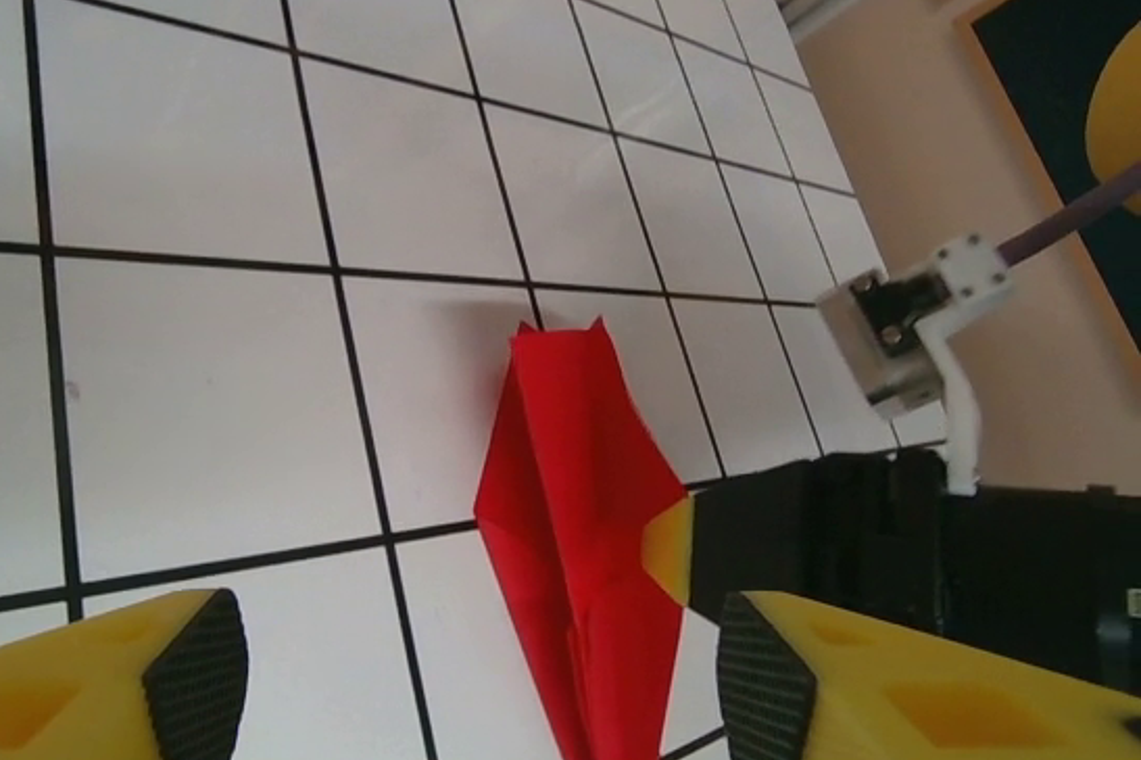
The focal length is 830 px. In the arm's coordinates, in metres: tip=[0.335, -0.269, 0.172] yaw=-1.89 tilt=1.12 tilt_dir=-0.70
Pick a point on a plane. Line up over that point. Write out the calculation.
Plane: pixel (589, 535)
Spot straight below the gripper: (77, 723)
Error right in the image ≈ 0.165 m
Error up in the image ≈ 0.074 m
Image right, in the arm's axes = (cos(yaw), sin(yaw)) = (cos(-1.89), sin(-1.89)) = (-0.314, -0.949)
Image up, in the arm's axes = (-sin(yaw), cos(yaw)) = (0.949, -0.314)
Move = error right × image right + error up × image up = 0.165 × (-0.314, -0.949) + 0.074 × (0.949, -0.314) = (0.018, -0.180) m
New position = tip + move = (0.335, -0.269) + (0.018, -0.180) = (0.353, -0.449) m
Length of the move = √(0.018² + (-0.180)²) = 0.181 m
Lined up before the move (within 0.02 m)? 0.181 ≥ 0.02, so no
